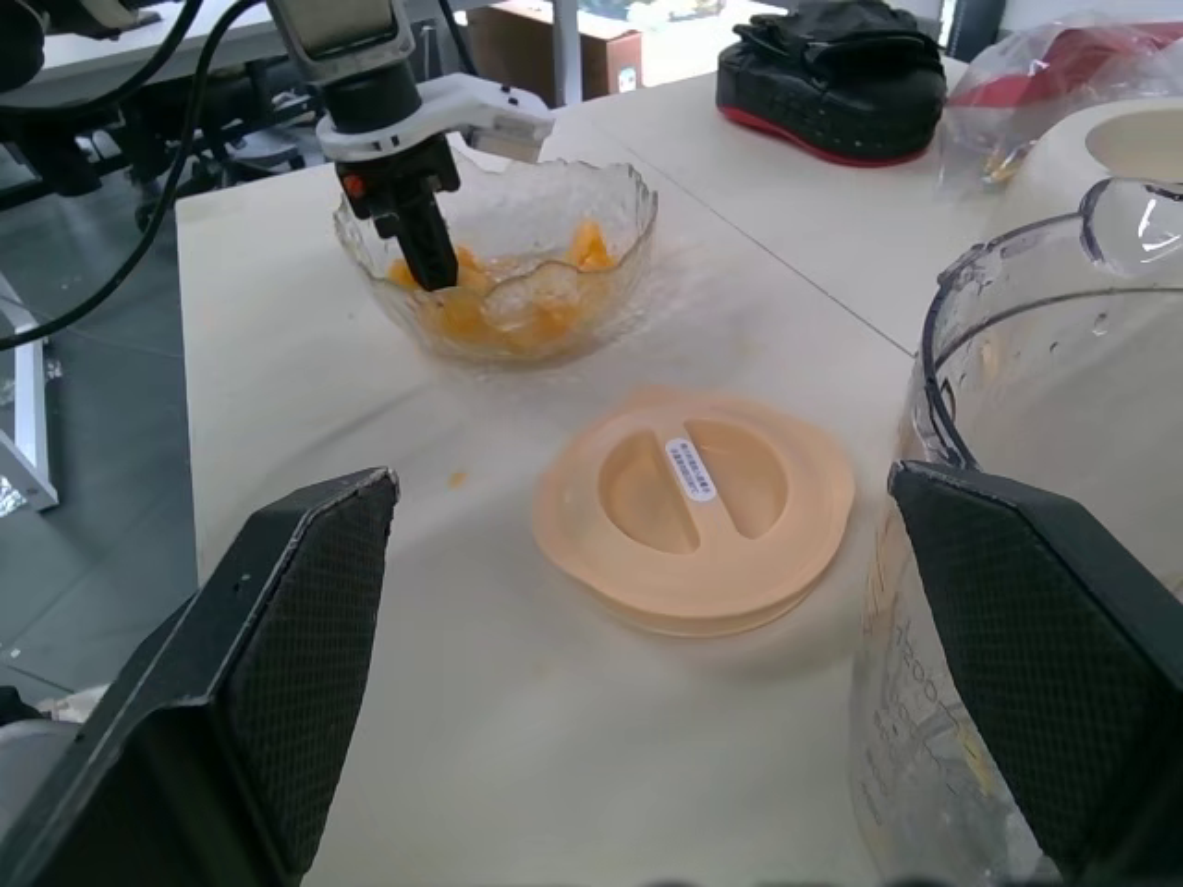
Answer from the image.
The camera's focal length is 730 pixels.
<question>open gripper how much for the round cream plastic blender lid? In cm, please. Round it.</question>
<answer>roughly 12 cm</answer>
